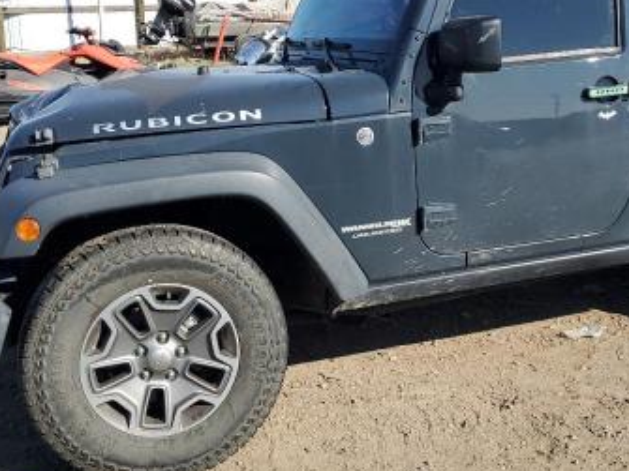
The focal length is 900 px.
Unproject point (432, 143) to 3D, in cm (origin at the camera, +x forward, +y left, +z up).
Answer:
(344, -46, 35)

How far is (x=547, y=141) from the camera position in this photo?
140 inches

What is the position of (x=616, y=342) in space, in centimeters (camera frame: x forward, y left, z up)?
(428, -146, -52)

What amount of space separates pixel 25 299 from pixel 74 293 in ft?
1.78

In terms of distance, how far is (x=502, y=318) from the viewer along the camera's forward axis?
4651mm

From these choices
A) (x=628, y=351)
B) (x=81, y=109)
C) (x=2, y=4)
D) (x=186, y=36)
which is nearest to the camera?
(x=81, y=109)

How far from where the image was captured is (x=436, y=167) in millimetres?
3462

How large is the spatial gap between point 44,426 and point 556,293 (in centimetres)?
292

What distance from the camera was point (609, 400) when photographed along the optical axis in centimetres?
369

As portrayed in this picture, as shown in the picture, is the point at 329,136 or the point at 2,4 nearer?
the point at 329,136

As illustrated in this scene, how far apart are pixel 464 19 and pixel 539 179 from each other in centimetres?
79

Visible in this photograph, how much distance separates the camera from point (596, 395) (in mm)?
3749

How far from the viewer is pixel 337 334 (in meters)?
4.59

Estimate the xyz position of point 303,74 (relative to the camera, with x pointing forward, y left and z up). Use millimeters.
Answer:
(3608, 44, 648)

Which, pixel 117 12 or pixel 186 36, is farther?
pixel 117 12

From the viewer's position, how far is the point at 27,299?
3583mm

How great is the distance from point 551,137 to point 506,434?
46.8 inches

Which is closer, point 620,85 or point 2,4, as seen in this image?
point 620,85

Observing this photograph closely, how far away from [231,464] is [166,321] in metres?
0.61

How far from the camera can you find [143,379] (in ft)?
10.8

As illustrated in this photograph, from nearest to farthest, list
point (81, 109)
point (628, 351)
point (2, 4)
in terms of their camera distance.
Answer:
1. point (81, 109)
2. point (628, 351)
3. point (2, 4)

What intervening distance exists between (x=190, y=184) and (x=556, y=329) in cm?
221

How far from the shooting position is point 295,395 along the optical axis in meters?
3.96
